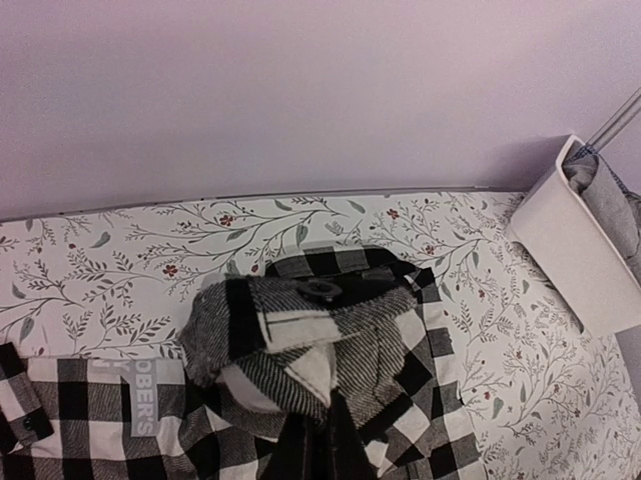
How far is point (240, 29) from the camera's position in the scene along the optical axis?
0.803 ft

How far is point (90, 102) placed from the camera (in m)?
0.25

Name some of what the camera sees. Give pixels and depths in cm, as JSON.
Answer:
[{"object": "bunched collar cloth", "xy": [300, 340], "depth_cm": 8.2}]

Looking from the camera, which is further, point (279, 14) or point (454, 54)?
point (454, 54)

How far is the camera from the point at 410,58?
1.044 feet

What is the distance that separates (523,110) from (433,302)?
33.2cm

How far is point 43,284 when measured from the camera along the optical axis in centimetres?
28.7

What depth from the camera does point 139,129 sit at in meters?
0.30

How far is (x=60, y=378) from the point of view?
0.25 metres

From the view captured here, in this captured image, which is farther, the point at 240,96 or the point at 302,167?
the point at 302,167

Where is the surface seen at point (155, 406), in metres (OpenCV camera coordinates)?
(-0.153, 0.162, 0.272)

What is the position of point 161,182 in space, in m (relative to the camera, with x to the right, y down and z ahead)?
(-0.184, -0.063, 0.373)

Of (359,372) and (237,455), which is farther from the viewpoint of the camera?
(237,455)

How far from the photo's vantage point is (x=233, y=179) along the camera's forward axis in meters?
0.41

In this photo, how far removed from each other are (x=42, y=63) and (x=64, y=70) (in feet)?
0.07

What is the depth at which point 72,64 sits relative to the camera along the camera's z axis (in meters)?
0.21

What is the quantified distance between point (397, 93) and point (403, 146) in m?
0.10

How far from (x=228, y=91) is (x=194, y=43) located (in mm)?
62
